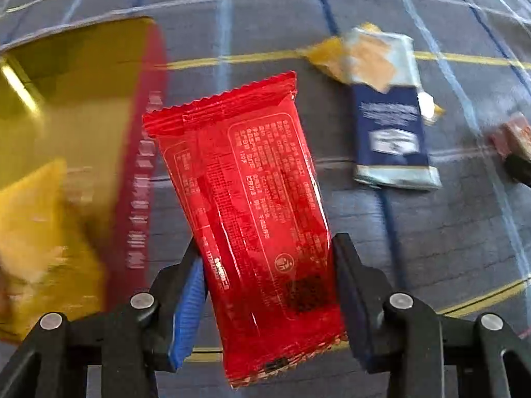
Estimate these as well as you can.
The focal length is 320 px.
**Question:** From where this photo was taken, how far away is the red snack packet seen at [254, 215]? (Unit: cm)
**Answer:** 10.4 cm.

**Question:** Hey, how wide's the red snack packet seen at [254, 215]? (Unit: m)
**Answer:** 0.044 m.

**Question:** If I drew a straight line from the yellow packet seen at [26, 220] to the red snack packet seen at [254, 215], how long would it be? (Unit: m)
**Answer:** 0.140 m.

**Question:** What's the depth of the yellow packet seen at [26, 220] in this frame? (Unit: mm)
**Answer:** 140 mm.

